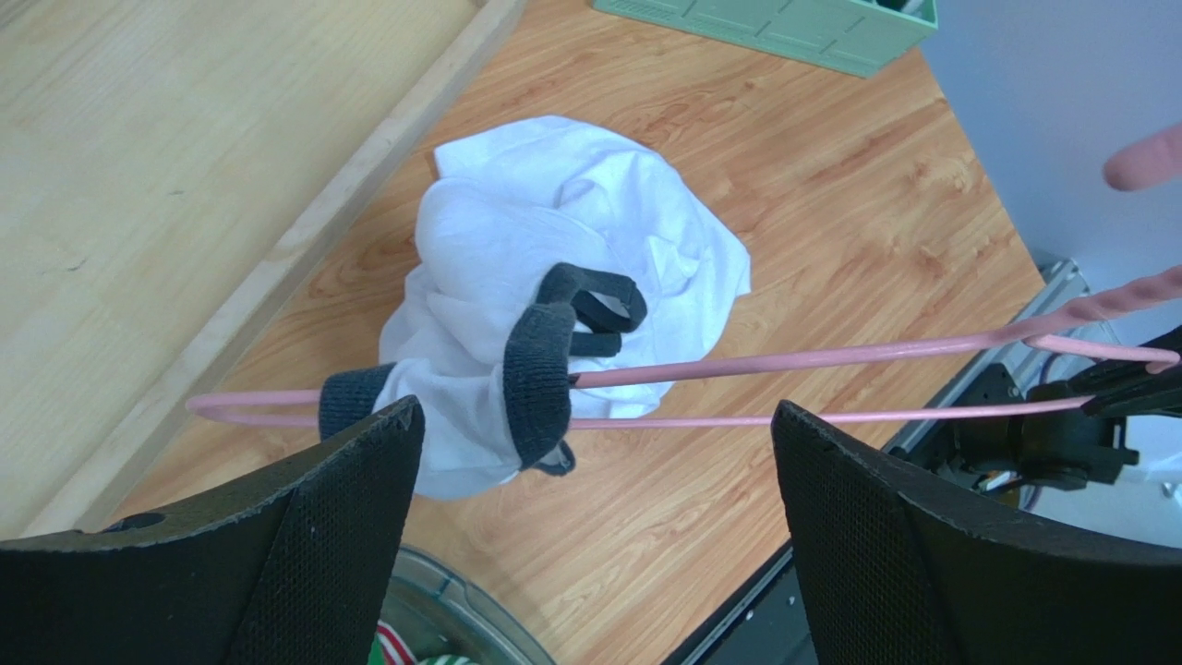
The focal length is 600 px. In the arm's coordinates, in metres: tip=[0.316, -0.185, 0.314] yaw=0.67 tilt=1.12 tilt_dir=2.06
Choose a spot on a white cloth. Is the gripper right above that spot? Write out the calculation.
White cloth: pixel (613, 209)
Spot straight below the gripper: (447, 447)
Offset right in the image: about 0.116 m
Offset up in the image: about 0.194 m
Image right, in the arm's axes = (cos(yaw), sin(yaw)) = (cos(0.67), sin(0.67)) = (0.784, 0.621)
Image up, in the arm's axes = (-sin(yaw), cos(yaw)) = (-0.621, 0.784)
Move = offset right * image right + offset up * image up = 0.116 * (0.784, 0.621) + 0.194 * (-0.621, 0.784) = (-0.030, 0.224) m
Goal = tip + move = (0.316, -0.185) + (-0.030, 0.224) = (0.286, 0.039) m
Distance to move = sqrt((-0.030)^2 + 0.224^2) = 0.226 m
Lined up (within 0.02 m)? 0.226 >= 0.02, so no
